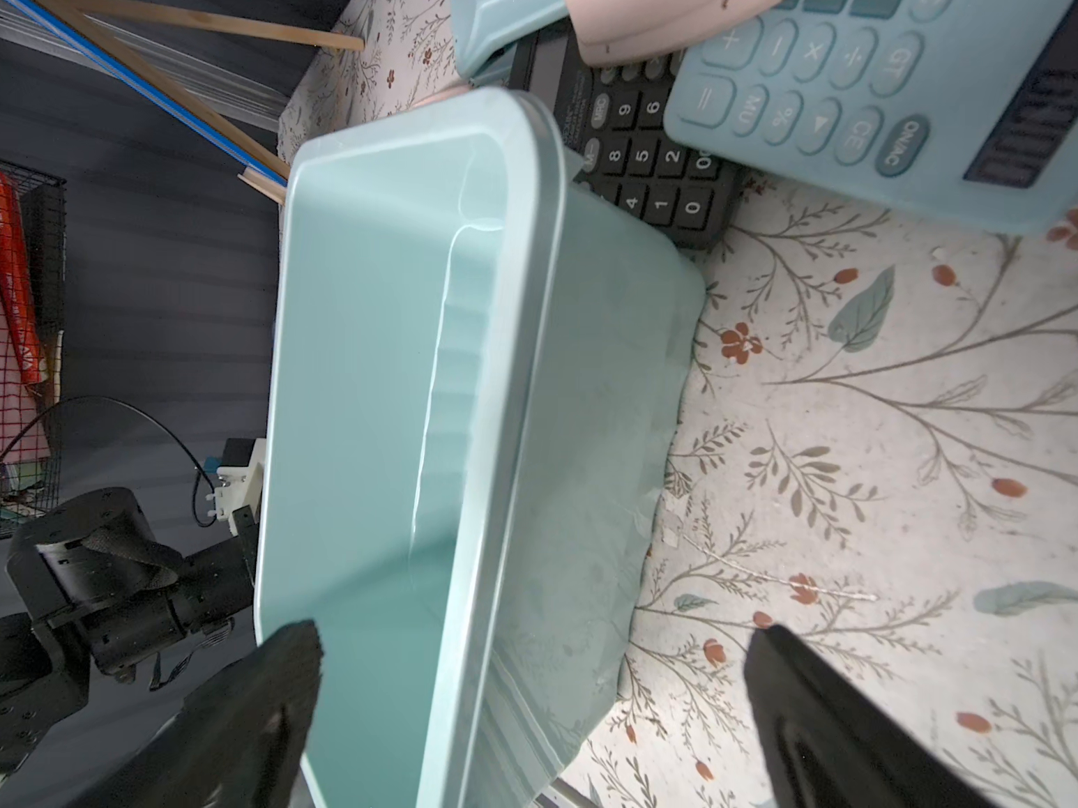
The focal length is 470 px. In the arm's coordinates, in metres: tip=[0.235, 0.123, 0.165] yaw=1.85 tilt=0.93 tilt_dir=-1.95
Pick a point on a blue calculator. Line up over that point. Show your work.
Blue calculator: at (945, 95)
Where the gripper would land: (806, 520)
Error right in the image ~ 0.054 m
Error up in the image ~ 0.140 m
Image right, in the arm's axes = (cos(yaw), sin(yaw)) = (cos(1.85), sin(1.85)) = (-0.276, 0.961)
Image up, in the arm's axes = (-sin(yaw), cos(yaw)) = (-0.961, -0.276)
Move = error right * image right + error up * image up = 0.054 * (-0.276, 0.961) + 0.140 * (-0.961, -0.276) = (-0.149, 0.013) m
Goal = tip + move = (0.235, 0.123) + (-0.149, 0.013) = (0.086, 0.136) m
Length of the move = sqrt((-0.149)**2 + 0.013**2) = 0.150 m
Lined up before the move (within 0.02 m)? 0.150 >= 0.02, so no
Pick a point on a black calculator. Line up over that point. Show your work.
Black calculator: at (666, 182)
Where the gripper would land: (806, 520)
Error right in the image ~ -0.054 m
Error up in the image ~ 0.151 m
Image right, in the arm's axes = (cos(yaw), sin(yaw)) = (cos(1.85), sin(1.85)) = (-0.276, 0.961)
Image up, in the arm's axes = (-sin(yaw), cos(yaw)) = (-0.961, -0.276)
Move = error right * image right + error up * image up = -0.054 * (-0.276, 0.961) + 0.151 * (-0.961, -0.276) = (-0.130, -0.094) m
Goal = tip + move = (0.235, 0.123) + (-0.130, -0.094) = (0.105, 0.029) m
Length of the move = sqrt((-0.130)**2 + (-0.094)**2) = 0.160 m
Lined up before the move (within 0.02 m)? 0.160 >= 0.02, so no
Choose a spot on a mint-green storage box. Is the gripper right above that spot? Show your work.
Mint-green storage box: at (425, 475)
Where the gripper would land: (806, 520)
Error right in the image ~ -0.246 m
Error up in the image ~ -0.003 m
Image right, in the arm's axes = (cos(yaw), sin(yaw)) = (cos(1.85), sin(1.85)) = (-0.276, 0.961)
Image up, in the arm's axes = (-sin(yaw), cos(yaw)) = (-0.961, -0.276)
Move = error right * image right + error up * image up = -0.246 * (-0.276, 0.961) + (-0.003) * (-0.961, -0.276) = (0.071, -0.236) m
Goal = tip + move = (0.235, 0.123) + (0.071, -0.236) = (0.306, -0.113) m
Length of the move = sqrt(0.071**2 + (-0.236)**2) = 0.246 m
Lined up (within 0.02 m)? 0.246 >= 0.02, so no
